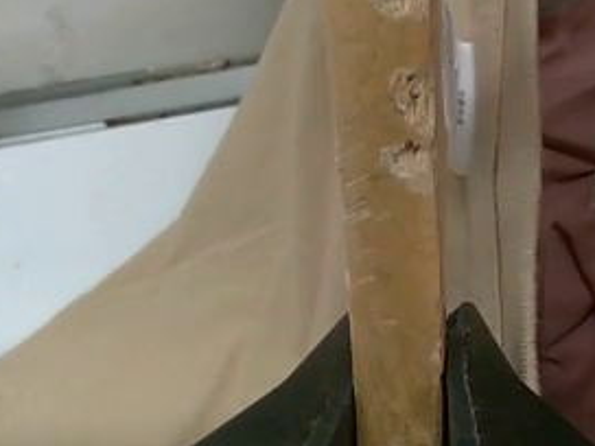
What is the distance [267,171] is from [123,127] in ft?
0.398

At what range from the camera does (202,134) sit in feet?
1.857

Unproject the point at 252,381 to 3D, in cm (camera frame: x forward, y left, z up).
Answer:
(50.1, 2.4, -9.0)

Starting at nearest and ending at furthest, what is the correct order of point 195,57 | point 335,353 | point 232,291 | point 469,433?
point 469,433 → point 335,353 → point 232,291 → point 195,57

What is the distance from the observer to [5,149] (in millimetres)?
613

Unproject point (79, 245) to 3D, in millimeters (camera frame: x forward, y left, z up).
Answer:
(572, 134, -14)

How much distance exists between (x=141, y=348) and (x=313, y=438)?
0.460m

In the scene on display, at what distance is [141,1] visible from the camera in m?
0.532

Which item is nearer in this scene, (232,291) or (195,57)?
(232,291)

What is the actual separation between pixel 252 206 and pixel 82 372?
144 millimetres

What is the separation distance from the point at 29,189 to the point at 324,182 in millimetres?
215

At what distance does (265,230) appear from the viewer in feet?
1.701

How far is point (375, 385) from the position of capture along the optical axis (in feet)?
0.348

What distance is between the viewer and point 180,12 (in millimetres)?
544

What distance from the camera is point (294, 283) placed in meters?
0.495

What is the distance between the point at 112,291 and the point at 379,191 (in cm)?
47.1

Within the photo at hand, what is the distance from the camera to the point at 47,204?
59.0cm

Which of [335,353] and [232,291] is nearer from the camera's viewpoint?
[335,353]

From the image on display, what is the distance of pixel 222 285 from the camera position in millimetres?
527

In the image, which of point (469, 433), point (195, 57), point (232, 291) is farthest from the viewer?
point (195, 57)

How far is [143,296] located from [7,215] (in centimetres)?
11.8

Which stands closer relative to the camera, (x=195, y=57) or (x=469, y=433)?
(x=469, y=433)

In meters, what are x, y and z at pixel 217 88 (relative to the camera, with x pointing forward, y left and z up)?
(0.582, 0.051, 0.088)
